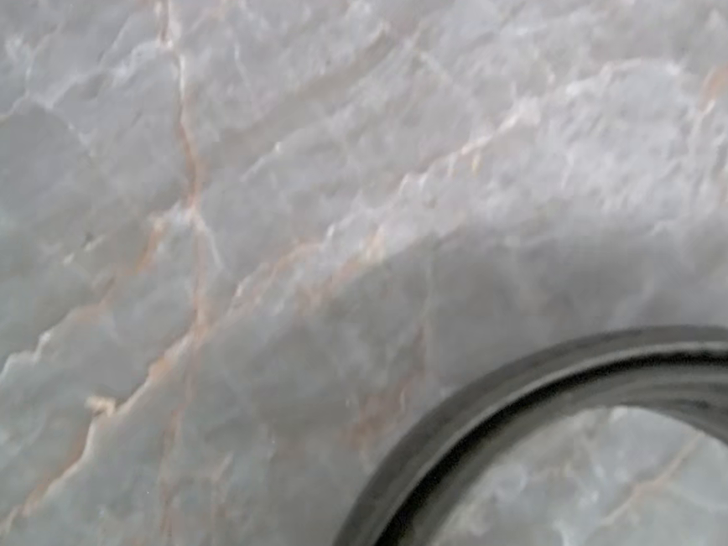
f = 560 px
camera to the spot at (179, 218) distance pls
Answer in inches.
5 inches from the camera.
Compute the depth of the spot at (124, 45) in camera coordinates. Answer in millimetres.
Somewhere near 125 millimetres.
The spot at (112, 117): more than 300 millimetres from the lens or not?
No
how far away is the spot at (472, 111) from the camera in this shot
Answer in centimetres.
Close to 12 centimetres.
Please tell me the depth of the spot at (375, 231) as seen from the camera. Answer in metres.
The spot at (375, 231) sits about 0.12 metres away.
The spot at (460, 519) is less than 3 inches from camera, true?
No
